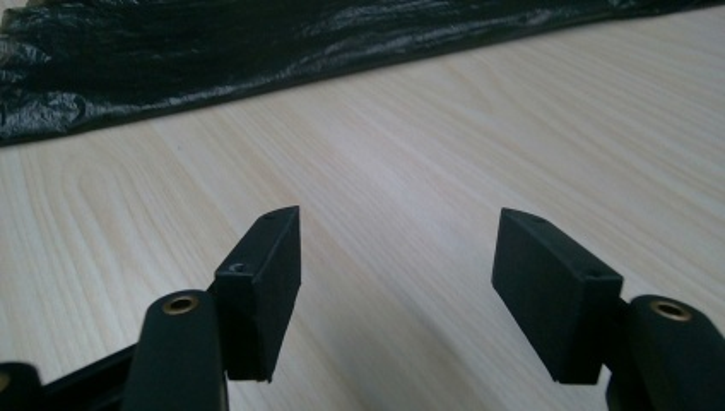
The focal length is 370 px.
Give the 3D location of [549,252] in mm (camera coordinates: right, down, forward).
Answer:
(38, 10, 75)

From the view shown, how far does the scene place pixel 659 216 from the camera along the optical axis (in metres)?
0.149

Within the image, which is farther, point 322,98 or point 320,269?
point 322,98

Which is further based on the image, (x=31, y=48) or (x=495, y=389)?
(x=31, y=48)

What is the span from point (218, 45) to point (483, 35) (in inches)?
6.01

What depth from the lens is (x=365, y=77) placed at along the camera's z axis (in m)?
0.197

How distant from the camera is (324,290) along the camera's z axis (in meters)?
0.132

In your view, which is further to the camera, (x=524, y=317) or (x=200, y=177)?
(x=200, y=177)

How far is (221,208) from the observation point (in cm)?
15.1

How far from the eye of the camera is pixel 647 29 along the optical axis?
0.723 ft

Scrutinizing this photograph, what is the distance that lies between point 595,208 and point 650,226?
2.1cm

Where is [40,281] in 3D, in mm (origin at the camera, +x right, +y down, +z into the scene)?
(-116, 28, 133)

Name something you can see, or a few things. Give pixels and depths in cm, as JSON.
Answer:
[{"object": "bag", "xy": [257, 47], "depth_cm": 20.9}]

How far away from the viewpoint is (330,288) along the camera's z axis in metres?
0.132

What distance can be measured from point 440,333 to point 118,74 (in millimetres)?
205

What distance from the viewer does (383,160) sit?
0.543 ft

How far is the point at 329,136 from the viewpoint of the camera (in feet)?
0.570

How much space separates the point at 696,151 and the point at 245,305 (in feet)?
0.672
